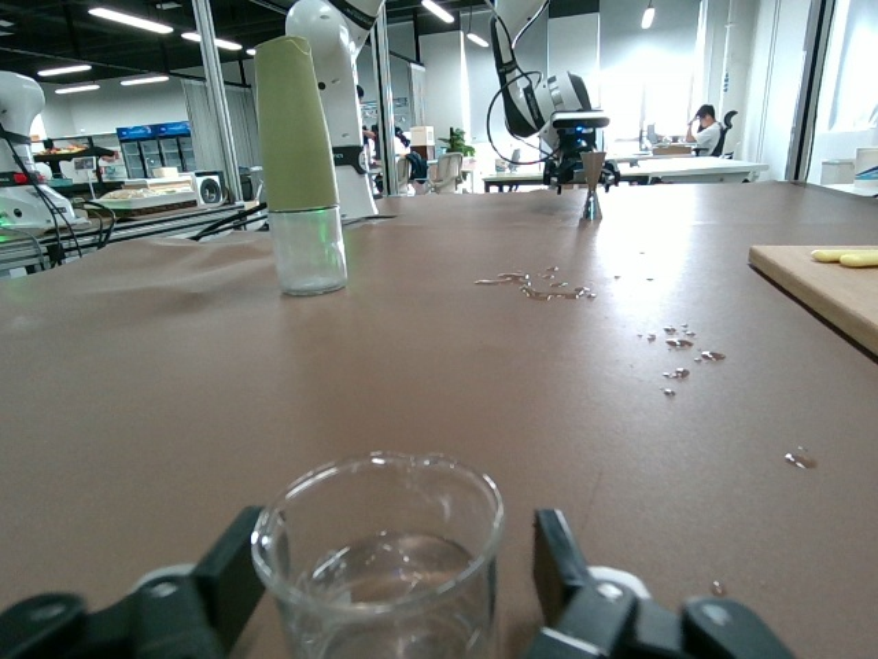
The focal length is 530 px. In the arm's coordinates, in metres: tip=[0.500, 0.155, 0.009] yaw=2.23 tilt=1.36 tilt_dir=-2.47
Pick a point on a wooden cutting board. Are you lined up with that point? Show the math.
Wooden cutting board: pixel (840, 294)
Spot straight below the gripper: (415, 587)
Gap right in the picture: about 0.292 m
Gap up in the picture: about 0.217 m
Picture right, in the arm's axes = (cos(yaw), sin(yaw)) = (cos(2.23), sin(2.23)) = (-0.612, 0.790)
Picture up, in the arm's axes = (-sin(yaw), cos(yaw)) = (-0.790, -0.612)
Move = gap right * picture right + gap up * picture up = 0.292 * (-0.612, 0.790) + 0.217 * (-0.790, -0.612) = (-0.350, 0.098) m
New position = tip + move = (0.500, 0.155) + (-0.350, 0.098) = (0.150, 0.253) m
Distance to move = sqrt((-0.350)^2 + 0.098^2) = 0.363 m
Lined up (within 0.02 m)? 0.363 >= 0.02, so no
